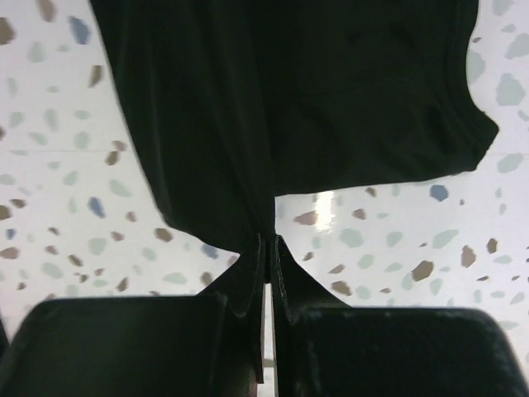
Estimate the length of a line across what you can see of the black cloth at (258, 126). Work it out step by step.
Actual size ~ 26.9 cm
Endpoints: (128, 126), (496, 126)
Size in pixels = 496 - 128 = 368 px
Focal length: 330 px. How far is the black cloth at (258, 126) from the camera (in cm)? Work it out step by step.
Depth = focal length * actual size / size in pixels = 330 * 26.9 / 368 = 24.1 cm
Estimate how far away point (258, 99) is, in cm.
23.3
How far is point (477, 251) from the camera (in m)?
0.269
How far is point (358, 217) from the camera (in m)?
0.265
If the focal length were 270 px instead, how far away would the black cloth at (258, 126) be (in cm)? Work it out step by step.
Depth = focal length * actual size / size in pixels = 270 * 26.9 / 368 = 19.7 cm
